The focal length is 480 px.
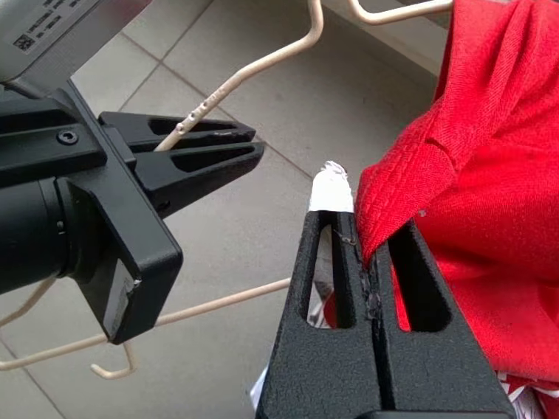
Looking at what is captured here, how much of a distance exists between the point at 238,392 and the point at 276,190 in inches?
13.91

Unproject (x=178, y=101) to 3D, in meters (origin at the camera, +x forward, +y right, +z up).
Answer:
(0.970, -0.199, 0.216)

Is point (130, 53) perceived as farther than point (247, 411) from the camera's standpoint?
Yes

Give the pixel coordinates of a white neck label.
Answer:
[331,187]

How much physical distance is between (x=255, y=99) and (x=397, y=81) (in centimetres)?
26.8

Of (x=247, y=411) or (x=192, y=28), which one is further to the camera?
(x=192, y=28)

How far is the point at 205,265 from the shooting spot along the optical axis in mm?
885

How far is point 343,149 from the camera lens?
0.85m

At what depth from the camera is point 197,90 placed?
964mm

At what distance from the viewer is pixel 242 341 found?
0.84 m

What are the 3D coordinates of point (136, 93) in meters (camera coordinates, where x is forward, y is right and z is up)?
(1.003, -0.291, 0.239)

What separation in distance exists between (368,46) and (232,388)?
64.6 centimetres

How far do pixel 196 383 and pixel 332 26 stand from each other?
27.20 inches

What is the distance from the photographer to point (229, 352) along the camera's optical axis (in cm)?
84.4

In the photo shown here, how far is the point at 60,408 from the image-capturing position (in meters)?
0.92

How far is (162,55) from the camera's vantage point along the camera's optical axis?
3.294ft

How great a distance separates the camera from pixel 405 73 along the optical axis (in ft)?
2.75
